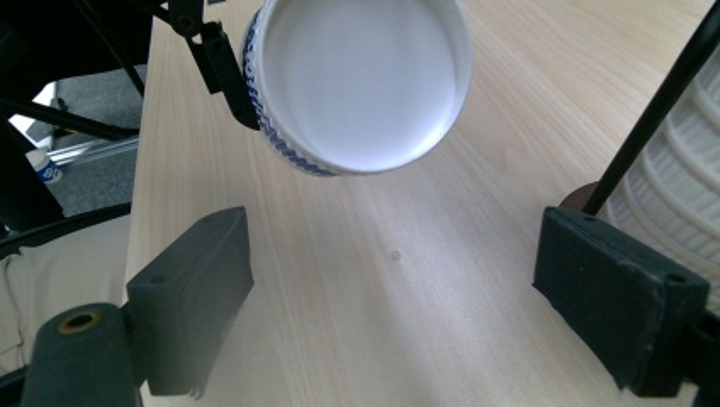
am i right that the spot at <315, 189> is further from camera than the black holder rod at <652, 109>
(Y/N)
Y
How far off is the spot at <585, 323> from whoever took this picture?
3.2 in
How much distance separates the camera from the spot at <87, 241>?
12.8 in
Give me the range from the camera to the spot at <328, 304>.
7.5 in
Please estimate how far the spot at <637, 70> lies from the black holder rod at <652, 109>.
8.6 in
What's the spatial distance between the spot at <585, 323> and the spot at <55, 278>?
14.4 in
